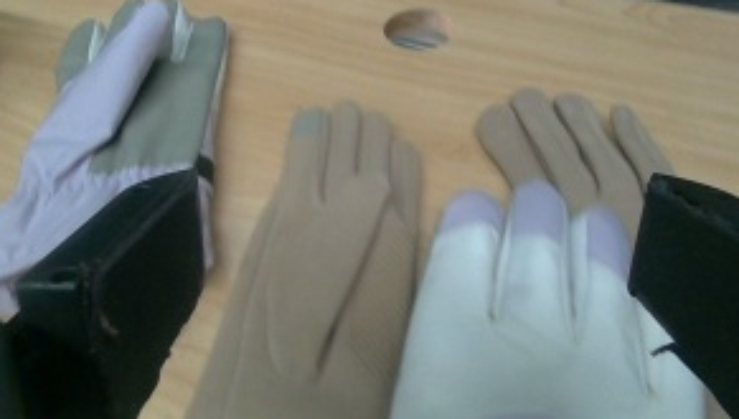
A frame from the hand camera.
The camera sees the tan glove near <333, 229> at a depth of 261 mm.
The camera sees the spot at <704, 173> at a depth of 295 mm.
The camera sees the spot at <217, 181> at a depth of 311 mm.
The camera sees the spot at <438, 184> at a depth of 301 mm.
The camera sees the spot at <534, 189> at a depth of 256 mm.
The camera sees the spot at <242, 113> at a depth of 345 mm.
